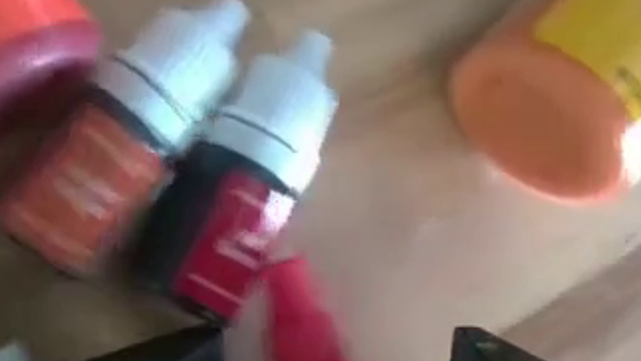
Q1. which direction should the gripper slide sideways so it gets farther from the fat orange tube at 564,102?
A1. left

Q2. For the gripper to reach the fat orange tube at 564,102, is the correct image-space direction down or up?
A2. up

